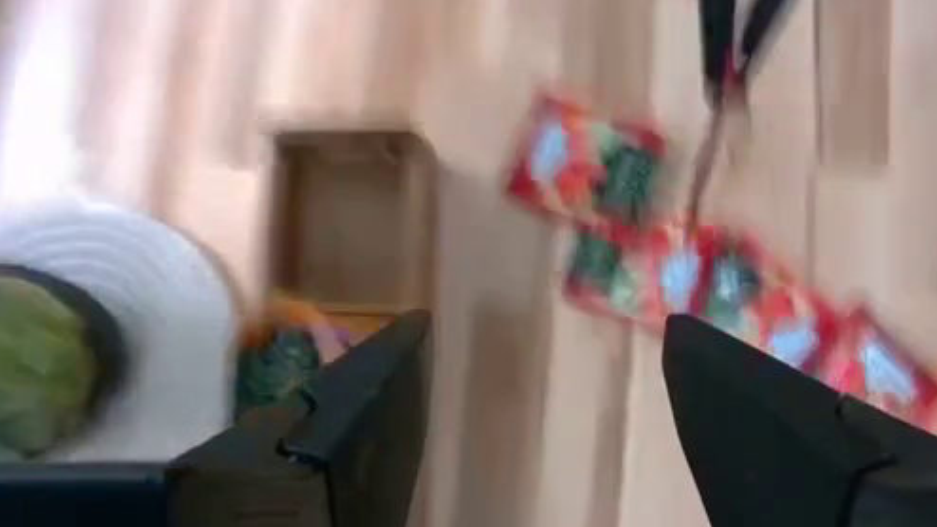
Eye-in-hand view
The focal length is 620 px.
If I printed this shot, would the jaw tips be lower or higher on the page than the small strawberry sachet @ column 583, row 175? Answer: lower
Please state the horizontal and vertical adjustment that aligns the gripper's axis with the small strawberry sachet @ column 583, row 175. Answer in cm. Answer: right 2.9 centimetres; down 2.3 centimetres
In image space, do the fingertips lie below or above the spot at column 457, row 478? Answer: above
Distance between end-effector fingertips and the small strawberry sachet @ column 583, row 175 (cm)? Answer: 21.9 centimetres
